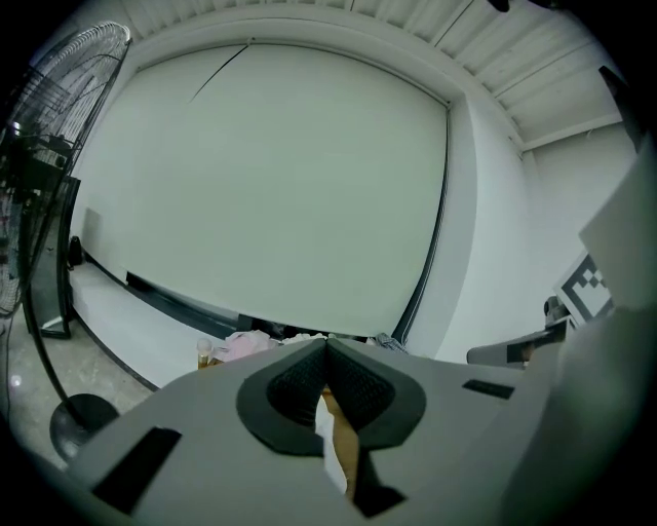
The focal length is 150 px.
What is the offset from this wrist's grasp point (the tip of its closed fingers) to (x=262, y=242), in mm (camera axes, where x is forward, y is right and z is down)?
(543, -290, -151)

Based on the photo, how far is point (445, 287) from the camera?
0.689 metres

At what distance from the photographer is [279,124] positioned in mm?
597

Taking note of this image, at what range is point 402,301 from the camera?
2.794 feet

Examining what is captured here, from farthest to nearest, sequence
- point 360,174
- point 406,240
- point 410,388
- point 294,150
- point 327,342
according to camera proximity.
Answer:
point 406,240 > point 360,174 > point 294,150 > point 327,342 > point 410,388

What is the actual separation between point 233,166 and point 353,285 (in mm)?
816

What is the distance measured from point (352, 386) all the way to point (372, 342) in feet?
2.877

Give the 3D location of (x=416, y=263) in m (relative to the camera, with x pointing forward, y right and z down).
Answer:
(0.831, 0.526, -0.009)

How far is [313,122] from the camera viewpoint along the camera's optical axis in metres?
0.624

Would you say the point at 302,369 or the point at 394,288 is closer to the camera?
the point at 302,369

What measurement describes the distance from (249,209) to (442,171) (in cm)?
120.0

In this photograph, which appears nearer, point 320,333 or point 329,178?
point 329,178

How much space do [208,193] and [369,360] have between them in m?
0.848

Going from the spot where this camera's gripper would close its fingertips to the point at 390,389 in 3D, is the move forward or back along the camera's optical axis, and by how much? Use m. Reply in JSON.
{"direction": "back", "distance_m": 0.057}

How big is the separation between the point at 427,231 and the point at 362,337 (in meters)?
0.769

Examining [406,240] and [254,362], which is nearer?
[254,362]

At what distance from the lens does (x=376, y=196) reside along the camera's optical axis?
73.0 cm

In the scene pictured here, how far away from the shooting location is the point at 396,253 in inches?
31.27

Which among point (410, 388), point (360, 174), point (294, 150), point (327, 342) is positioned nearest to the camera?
point (410, 388)

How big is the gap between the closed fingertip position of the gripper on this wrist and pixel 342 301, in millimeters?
675

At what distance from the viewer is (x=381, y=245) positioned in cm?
76.8

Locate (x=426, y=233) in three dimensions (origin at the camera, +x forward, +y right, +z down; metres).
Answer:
(0.822, 0.599, -0.187)

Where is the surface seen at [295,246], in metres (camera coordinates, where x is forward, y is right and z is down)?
(0.684, -0.139, -0.085)

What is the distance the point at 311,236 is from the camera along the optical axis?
0.693 metres

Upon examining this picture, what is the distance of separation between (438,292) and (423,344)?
0.295 meters

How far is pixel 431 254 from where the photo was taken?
82.2cm

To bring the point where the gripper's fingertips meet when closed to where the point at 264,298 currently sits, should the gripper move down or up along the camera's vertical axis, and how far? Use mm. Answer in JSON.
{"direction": "down", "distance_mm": 103}
